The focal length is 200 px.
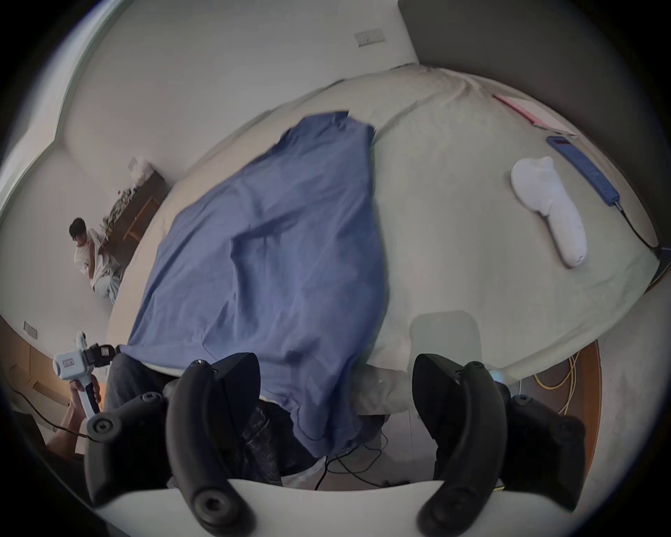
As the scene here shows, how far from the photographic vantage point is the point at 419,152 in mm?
234

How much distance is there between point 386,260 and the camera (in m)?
0.174

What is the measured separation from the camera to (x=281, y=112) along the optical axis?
0.802 metres

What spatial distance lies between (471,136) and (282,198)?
31.5cm

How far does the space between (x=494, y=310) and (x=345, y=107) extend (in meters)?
0.611

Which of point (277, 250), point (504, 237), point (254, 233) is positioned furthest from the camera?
point (254, 233)

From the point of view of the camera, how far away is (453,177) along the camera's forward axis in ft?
0.626

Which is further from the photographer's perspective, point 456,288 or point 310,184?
point 310,184

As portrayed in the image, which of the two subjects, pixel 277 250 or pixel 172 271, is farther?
pixel 172 271

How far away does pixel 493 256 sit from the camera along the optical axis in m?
0.135

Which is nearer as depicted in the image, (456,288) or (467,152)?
(456,288)

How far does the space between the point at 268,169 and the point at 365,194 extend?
26.0cm

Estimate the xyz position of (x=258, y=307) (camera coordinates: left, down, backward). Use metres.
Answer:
(0.080, 0.040, -0.195)

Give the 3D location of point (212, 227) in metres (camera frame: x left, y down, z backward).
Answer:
(0.242, -0.083, -0.339)

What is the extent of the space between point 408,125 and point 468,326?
346 mm

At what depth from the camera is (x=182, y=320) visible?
24.2cm

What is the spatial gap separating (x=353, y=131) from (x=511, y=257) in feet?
1.086

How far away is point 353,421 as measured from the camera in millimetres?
121

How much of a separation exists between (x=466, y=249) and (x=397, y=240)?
65mm

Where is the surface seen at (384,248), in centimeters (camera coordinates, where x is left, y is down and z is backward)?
(-4.5, -2.0, -18.1)

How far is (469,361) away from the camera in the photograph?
10.9cm

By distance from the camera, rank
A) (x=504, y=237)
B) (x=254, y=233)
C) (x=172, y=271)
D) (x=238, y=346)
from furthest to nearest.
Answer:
1. (x=172, y=271)
2. (x=254, y=233)
3. (x=238, y=346)
4. (x=504, y=237)

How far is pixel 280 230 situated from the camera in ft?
0.854
